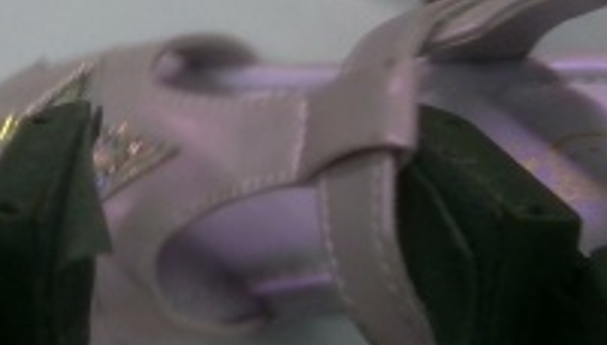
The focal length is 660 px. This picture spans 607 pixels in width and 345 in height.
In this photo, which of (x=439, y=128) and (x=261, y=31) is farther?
(x=261, y=31)

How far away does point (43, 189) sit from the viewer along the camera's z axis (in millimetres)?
73

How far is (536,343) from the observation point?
7.9 cm

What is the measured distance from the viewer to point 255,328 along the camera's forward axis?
14.9 centimetres

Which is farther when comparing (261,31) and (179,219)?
(261,31)

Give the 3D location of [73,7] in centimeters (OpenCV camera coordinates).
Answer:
(-7.1, -5.1, 19.2)

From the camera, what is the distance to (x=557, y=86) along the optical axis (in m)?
0.131

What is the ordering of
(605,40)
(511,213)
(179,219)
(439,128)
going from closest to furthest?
(511,213), (439,128), (179,219), (605,40)

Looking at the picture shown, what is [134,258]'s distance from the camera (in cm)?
11.6

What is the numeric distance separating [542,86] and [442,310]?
0.061m

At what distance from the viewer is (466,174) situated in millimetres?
85

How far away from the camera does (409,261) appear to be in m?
0.095

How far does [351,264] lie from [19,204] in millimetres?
46

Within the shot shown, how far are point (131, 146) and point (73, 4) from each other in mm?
101

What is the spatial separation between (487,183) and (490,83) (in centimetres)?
5.3

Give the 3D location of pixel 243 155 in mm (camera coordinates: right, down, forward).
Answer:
(-11, -3, 113)

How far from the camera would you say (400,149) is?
0.093 metres

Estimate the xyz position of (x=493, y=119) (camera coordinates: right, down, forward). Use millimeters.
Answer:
(34, -10, 130)

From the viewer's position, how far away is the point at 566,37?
0.185 metres

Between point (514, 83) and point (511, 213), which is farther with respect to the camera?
point (514, 83)

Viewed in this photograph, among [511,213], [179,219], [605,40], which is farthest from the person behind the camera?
[605,40]

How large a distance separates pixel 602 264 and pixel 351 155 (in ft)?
0.107
